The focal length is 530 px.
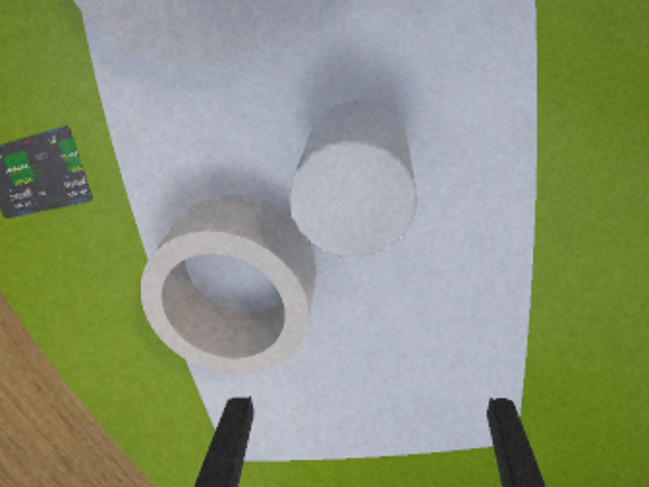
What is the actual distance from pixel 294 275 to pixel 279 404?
0.17m

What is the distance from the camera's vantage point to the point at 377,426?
1.368 ft

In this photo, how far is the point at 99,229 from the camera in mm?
348

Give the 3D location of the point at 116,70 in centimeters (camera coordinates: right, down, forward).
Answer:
(-12.6, -10.2, 29.2)

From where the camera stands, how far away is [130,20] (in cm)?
26.4

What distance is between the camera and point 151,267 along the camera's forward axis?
300mm

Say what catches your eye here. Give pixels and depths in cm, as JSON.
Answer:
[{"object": "cylinder", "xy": [354, 182], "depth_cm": 23.5}, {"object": "card", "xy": [37, 172], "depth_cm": 33.0}]

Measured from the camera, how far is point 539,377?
1.249 ft

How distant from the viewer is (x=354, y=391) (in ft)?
1.31

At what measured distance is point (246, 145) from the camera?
12.20 inches

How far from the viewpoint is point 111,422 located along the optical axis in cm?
44.9

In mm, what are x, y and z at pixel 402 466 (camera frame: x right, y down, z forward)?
(67, 199, 443)
